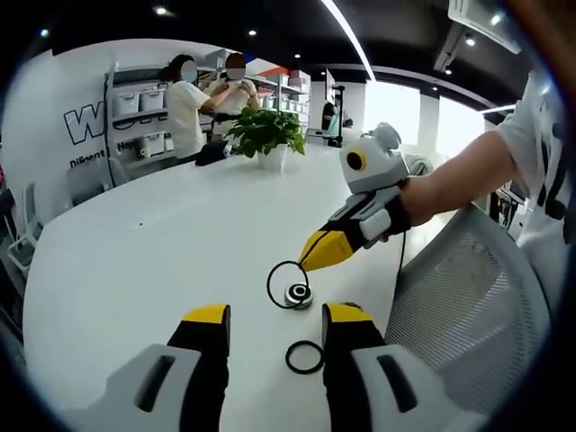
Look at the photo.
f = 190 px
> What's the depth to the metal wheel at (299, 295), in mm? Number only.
247
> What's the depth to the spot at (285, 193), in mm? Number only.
624
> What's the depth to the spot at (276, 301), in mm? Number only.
261
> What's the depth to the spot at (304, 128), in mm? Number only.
4226
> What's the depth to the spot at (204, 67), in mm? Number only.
1702
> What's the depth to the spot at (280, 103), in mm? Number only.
3229
